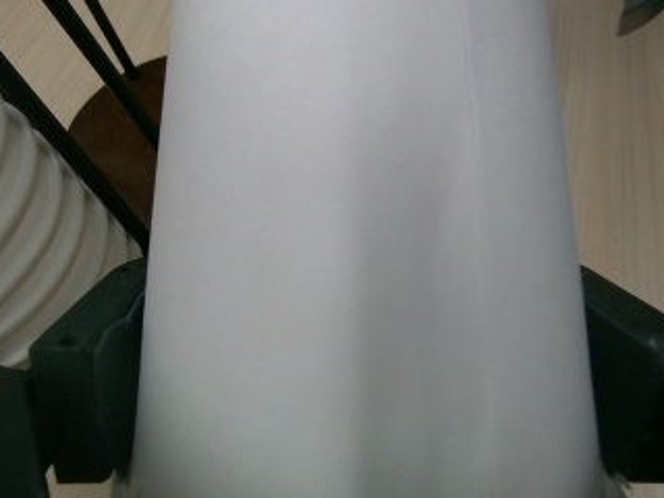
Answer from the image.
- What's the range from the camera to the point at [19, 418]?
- Approx. 5.3 cm.
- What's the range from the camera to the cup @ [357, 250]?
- Approx. 5.6 cm.
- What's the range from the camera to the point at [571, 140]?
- Approx. 20.1 cm.
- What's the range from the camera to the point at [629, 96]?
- Approx. 20.9 cm.
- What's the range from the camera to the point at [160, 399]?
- Approx. 6.2 cm.
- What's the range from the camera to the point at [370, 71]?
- Approx. 5.6 cm.
